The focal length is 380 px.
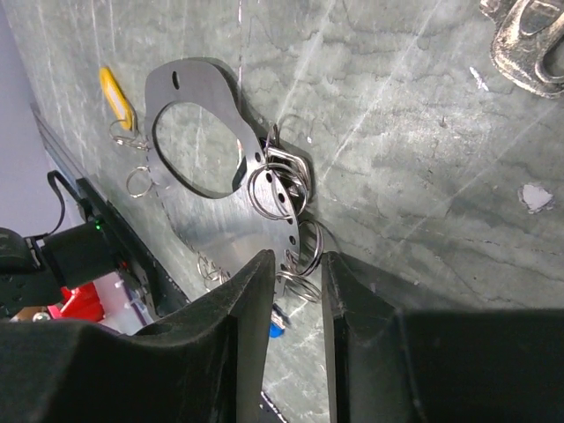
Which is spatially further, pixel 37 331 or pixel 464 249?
pixel 464 249

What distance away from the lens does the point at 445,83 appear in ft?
0.294

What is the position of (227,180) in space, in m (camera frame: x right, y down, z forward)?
(-0.027, -0.016, 0.198)

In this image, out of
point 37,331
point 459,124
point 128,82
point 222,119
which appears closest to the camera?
point 37,331

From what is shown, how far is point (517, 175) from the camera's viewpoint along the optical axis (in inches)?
3.30

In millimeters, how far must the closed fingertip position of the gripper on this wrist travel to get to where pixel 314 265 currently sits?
13

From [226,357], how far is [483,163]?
7.3 cm

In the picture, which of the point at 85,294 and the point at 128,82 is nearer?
the point at 128,82

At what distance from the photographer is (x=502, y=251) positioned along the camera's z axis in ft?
0.306

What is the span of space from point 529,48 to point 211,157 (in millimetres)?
156

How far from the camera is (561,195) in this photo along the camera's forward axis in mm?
78

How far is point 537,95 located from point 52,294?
1.417 feet

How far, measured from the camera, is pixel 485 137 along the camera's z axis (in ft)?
0.285

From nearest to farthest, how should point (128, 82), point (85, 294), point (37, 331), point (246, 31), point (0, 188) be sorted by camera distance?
point (37, 331) → point (246, 31) → point (128, 82) → point (0, 188) → point (85, 294)

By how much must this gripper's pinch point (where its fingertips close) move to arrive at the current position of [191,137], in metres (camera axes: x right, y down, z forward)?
(-0.056, -0.058, 0.064)

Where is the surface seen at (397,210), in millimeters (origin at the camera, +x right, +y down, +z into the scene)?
(36, 0, 116)

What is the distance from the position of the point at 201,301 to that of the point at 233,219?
0.354ft

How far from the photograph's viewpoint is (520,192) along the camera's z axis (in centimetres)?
8.5

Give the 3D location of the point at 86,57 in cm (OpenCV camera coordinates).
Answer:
(-15.1, -11.9, 30.7)

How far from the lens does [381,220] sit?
12.3 cm

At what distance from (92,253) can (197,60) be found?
1.008 feet

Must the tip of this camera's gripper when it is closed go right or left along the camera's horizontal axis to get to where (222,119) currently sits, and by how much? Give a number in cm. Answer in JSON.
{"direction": "left", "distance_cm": 3.3}

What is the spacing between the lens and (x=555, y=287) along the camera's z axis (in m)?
0.086

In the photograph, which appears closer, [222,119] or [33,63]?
[222,119]

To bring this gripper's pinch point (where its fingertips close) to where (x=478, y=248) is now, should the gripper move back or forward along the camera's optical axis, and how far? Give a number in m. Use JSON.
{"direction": "back", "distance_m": 0.051}

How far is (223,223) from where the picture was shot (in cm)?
21.2

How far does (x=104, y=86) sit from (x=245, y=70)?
18.1cm
